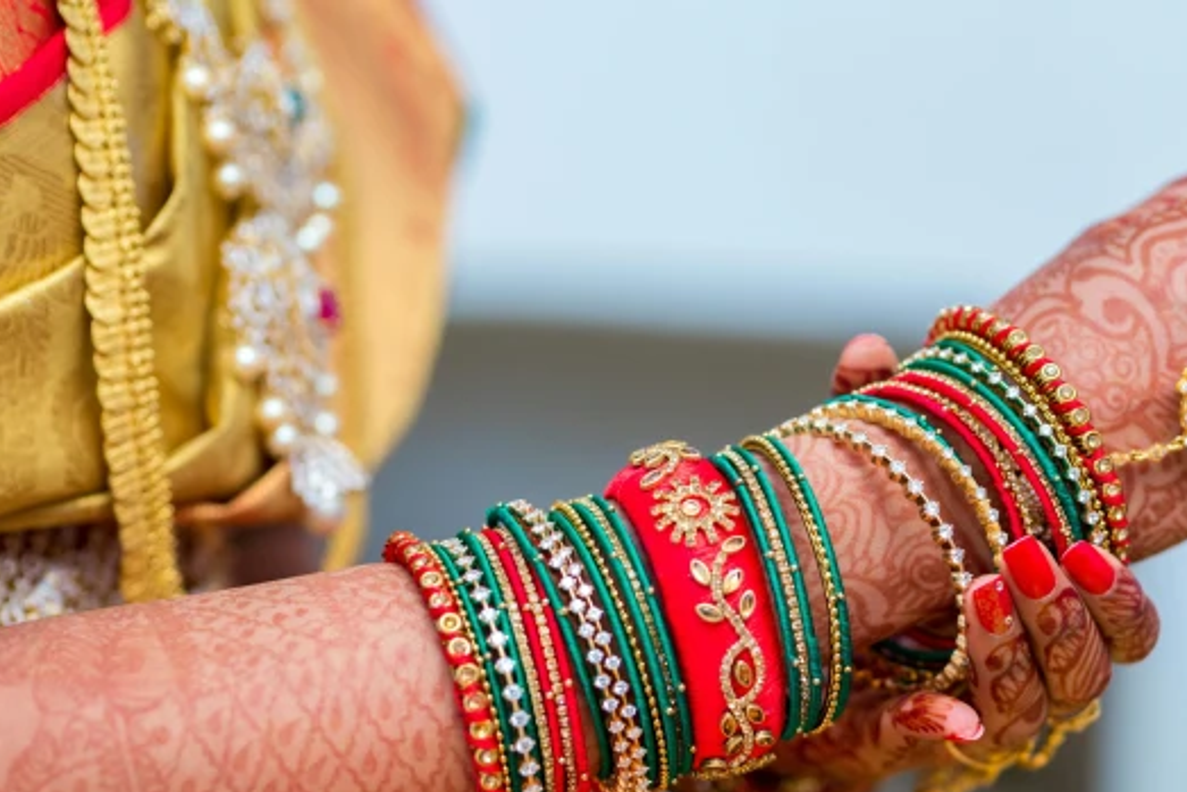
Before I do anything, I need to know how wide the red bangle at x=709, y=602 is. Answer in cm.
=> 2.2
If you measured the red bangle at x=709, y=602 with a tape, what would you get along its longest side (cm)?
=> 6.7
